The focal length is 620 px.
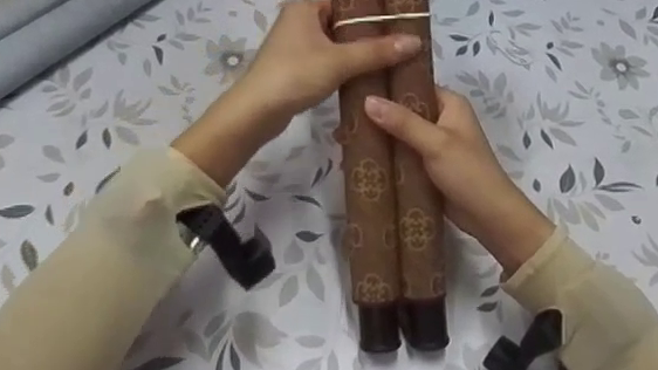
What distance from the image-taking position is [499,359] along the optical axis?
17.64 inches

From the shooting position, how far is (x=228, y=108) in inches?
15.15

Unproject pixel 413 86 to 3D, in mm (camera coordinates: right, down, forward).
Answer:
(61, -70, 440)

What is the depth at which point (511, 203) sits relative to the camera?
0.42 metres

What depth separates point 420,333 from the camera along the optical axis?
471 millimetres

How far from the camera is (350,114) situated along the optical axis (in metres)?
0.44

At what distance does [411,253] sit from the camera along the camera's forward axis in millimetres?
452

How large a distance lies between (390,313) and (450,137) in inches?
5.50

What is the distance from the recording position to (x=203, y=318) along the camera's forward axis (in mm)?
482

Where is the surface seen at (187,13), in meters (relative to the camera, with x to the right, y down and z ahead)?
(-0.152, -0.185, 0.664)

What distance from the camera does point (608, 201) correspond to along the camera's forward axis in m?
0.58

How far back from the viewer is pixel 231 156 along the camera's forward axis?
386 millimetres

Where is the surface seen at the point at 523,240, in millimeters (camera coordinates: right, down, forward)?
(134, 38, 425)
